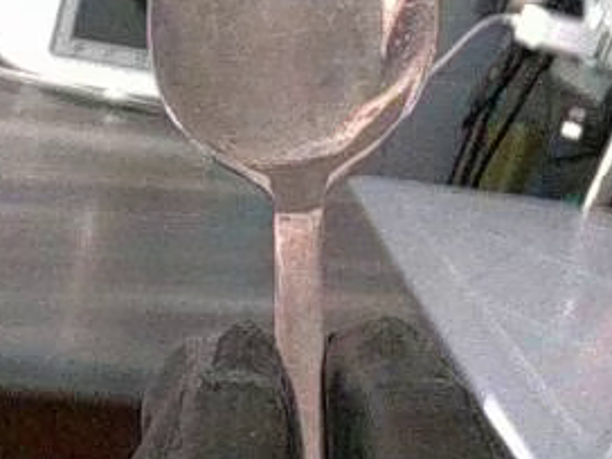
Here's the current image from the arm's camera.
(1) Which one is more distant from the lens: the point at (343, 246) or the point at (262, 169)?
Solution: the point at (343, 246)
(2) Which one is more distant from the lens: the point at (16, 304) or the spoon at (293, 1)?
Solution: the point at (16, 304)
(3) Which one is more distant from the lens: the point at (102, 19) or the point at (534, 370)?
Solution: the point at (102, 19)
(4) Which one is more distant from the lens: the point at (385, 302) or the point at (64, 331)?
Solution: the point at (385, 302)
